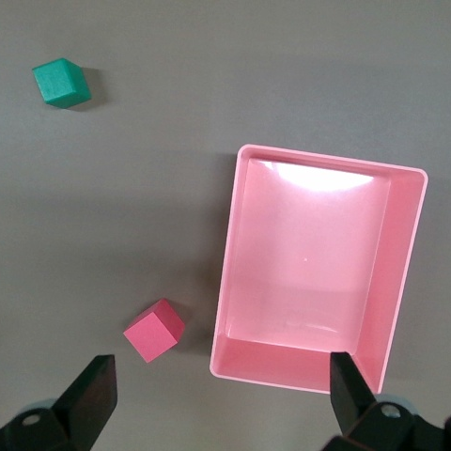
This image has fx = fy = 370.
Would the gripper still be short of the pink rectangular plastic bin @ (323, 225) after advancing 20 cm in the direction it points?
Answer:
yes
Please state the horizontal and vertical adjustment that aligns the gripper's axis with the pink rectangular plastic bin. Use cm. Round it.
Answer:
right: 13 cm, up: 2 cm
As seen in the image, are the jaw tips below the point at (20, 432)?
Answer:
no
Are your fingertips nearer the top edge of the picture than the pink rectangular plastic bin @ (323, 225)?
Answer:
no
